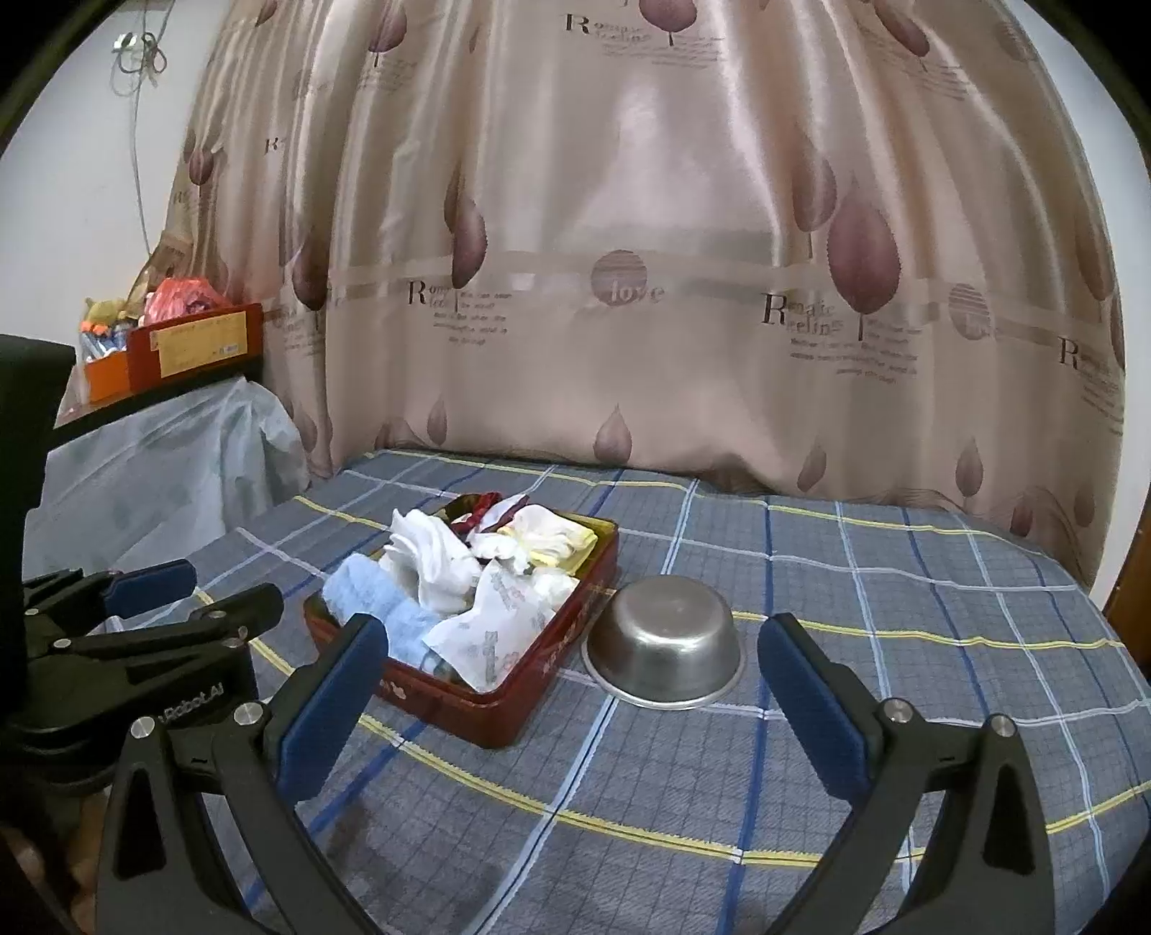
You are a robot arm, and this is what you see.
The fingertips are 0.153 metres off the bed.
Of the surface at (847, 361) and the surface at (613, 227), the surface at (613, 227) is higher.
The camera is 0.238 metres above the bed.
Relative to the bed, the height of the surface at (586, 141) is 0.484 metres.
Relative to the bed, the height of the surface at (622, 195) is 0.398 metres.
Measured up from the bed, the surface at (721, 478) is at 0.023 metres.
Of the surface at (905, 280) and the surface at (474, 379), the surface at (905, 280) is higher.
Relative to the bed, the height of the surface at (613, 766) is 0.000 metres.
